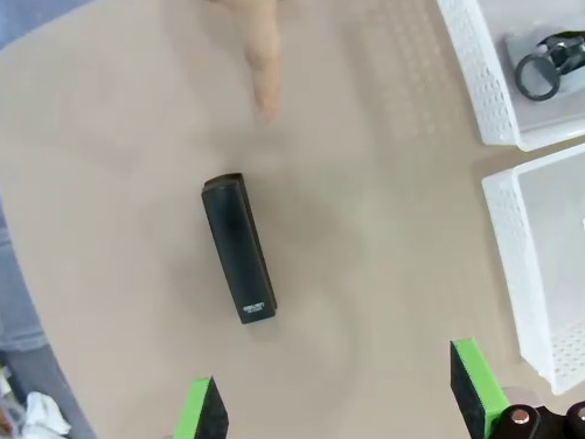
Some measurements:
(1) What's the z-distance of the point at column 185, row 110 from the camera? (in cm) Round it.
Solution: The depth is 34 cm.
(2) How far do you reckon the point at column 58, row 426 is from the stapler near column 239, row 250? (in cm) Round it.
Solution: roughly 134 cm
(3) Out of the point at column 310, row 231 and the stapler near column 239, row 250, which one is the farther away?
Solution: The point at column 310, row 231, it's more distant.
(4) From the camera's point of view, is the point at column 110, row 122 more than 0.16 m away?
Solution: Yes.
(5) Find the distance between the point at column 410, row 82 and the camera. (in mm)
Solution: Its depth is about 371 mm.
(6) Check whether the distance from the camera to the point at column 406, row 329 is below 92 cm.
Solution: Yes.
